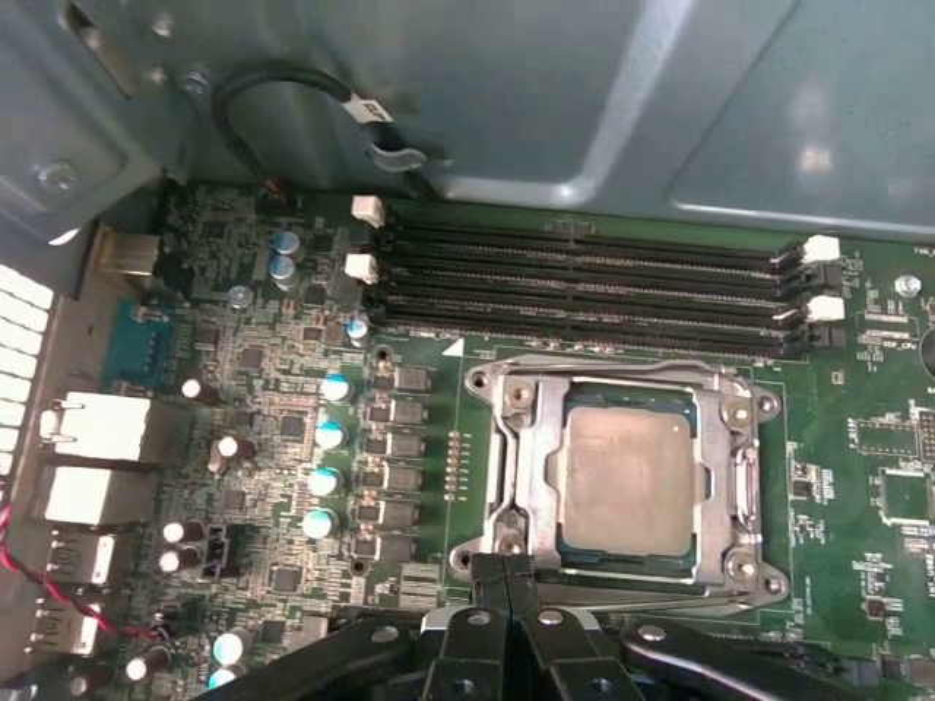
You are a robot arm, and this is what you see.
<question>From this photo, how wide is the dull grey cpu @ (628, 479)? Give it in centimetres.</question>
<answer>about 4.0 cm</answer>
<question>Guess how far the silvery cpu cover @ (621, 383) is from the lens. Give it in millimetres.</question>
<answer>about 184 mm</answer>
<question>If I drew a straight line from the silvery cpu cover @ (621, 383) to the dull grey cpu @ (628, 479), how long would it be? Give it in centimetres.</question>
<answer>about 3.0 cm</answer>
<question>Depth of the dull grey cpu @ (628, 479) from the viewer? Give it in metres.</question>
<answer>about 0.174 m</answer>
